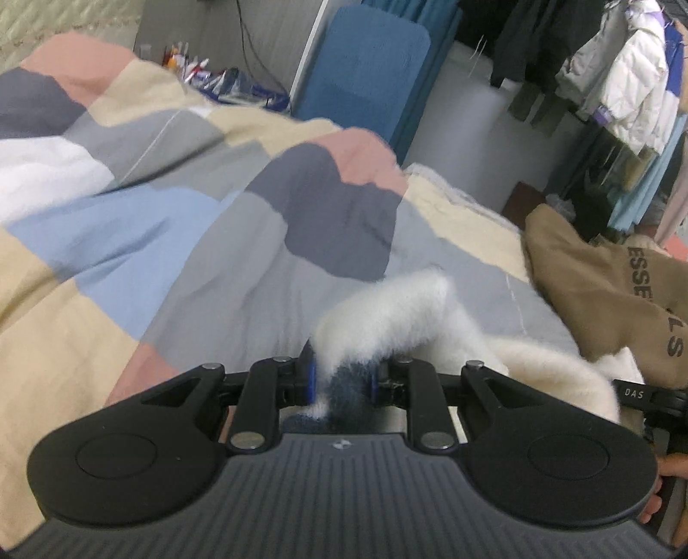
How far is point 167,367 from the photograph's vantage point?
0.520 ft

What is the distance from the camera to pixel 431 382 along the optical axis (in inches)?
3.45

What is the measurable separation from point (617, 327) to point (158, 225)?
1.728 ft

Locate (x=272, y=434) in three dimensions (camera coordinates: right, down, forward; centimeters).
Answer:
(-1.6, 3.6, 6.2)

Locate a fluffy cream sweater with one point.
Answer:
(387,310)

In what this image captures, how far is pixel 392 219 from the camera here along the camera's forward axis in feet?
1.21

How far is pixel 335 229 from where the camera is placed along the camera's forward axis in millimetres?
322

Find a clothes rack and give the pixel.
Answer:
(624, 78)

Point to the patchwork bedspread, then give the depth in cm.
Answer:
(181,224), 23.3 cm

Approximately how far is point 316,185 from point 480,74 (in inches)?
73.06

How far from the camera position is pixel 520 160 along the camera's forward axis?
181.8cm

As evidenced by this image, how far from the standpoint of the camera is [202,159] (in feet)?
1.09

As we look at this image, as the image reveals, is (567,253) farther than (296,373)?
Yes

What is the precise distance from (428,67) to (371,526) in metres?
2.02

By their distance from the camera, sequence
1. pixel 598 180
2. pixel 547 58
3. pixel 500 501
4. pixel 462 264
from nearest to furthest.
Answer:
1. pixel 500 501
2. pixel 462 264
3. pixel 547 58
4. pixel 598 180

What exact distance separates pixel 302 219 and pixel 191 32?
1.13m

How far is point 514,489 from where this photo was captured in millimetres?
41

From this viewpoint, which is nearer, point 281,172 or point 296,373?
point 296,373

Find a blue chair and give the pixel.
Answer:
[366,65]

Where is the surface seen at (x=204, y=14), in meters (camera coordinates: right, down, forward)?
(-0.540, -0.965, 0.835)

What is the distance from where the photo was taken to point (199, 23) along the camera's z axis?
2.796ft
